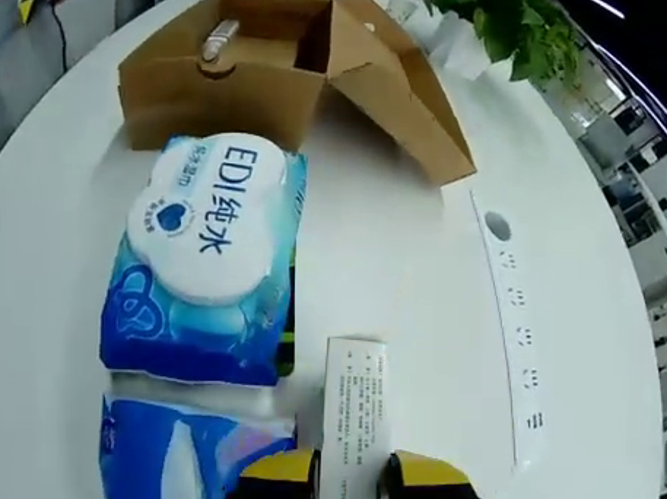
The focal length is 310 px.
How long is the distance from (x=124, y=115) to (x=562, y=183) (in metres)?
0.678

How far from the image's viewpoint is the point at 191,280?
0.118m

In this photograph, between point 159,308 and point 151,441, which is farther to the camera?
point 159,308

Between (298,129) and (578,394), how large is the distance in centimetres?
39.4

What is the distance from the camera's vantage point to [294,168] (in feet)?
0.615

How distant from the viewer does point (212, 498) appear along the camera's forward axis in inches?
3.33

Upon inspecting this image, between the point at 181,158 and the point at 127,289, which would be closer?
the point at 127,289

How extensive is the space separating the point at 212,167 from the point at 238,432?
0.428ft

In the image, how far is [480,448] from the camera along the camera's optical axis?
179 millimetres

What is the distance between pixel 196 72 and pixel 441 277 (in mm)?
248

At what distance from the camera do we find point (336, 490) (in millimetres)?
83

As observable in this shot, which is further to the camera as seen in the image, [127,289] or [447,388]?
[447,388]

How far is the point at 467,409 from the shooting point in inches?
7.63

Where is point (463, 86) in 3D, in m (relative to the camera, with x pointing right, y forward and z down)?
(0.246, 0.517, -0.339)

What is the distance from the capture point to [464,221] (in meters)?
0.294

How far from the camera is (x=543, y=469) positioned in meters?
0.182

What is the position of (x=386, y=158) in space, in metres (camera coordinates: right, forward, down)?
(0.051, 0.301, -0.094)
